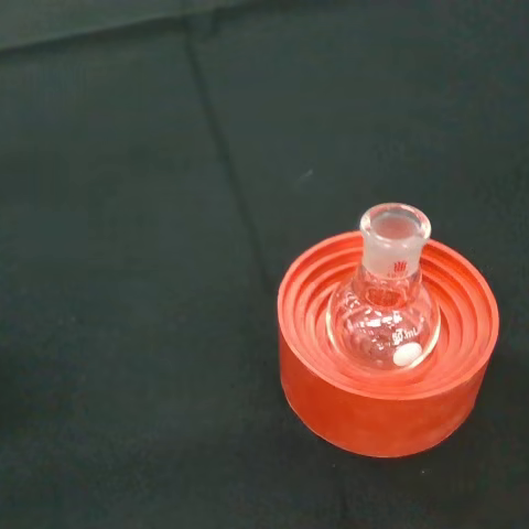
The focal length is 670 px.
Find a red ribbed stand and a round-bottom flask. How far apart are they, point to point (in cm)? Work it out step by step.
Red ribbed stand: at (378, 392), depth ≈ 26.8 cm
Round-bottom flask: at (385, 308), depth ≈ 27.8 cm
Difference in the image plane ≈ 3.3 cm
Depth difference = 27.8 − 26.8 = 1.0 cm
Total distance = √(difference in the image plane² + depth difference²) = √(3.3² + 1.0²) = 3.4 cm
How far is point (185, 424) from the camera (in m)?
0.317
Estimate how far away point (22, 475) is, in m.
0.308
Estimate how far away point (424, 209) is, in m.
0.396
